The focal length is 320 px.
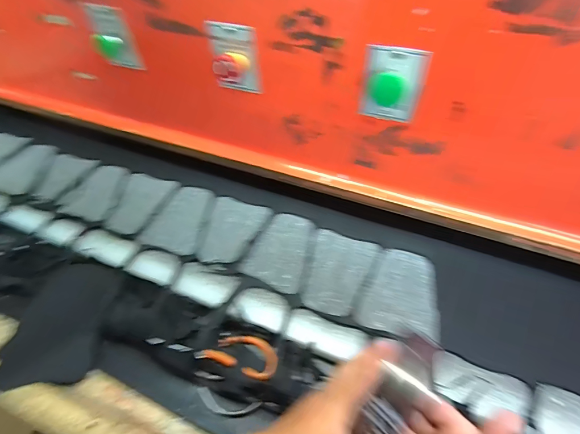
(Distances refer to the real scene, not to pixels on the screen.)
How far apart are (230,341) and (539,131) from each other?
1.549 ft

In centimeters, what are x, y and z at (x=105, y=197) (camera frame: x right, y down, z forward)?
(-35.4, -3.7, 61.2)

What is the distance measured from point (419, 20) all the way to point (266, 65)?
19.3 cm

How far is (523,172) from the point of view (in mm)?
391

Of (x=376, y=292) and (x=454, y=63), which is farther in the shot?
(x=376, y=292)

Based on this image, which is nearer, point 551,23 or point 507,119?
point 551,23

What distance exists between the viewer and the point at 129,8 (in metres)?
0.447

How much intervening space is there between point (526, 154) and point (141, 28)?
550 mm

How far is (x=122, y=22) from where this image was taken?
18.27 inches

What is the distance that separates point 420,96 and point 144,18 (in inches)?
15.81

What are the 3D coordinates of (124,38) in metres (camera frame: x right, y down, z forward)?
(-0.251, -0.271, 0.484)

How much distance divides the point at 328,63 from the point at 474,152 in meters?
0.214

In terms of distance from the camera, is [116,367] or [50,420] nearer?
[50,420]

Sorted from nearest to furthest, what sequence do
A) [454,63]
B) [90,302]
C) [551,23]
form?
1. [551,23]
2. [454,63]
3. [90,302]

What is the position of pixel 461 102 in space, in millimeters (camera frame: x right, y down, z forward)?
(197, -131, 366)

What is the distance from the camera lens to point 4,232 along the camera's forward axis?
626mm

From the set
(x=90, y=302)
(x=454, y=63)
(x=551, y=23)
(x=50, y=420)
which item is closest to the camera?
(x=551, y=23)

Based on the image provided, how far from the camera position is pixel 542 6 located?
272mm

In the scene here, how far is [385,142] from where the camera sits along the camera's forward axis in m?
0.445

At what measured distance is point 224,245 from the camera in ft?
1.762

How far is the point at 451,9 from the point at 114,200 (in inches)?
23.62

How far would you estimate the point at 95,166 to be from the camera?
0.680 meters

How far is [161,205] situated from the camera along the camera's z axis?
597 mm
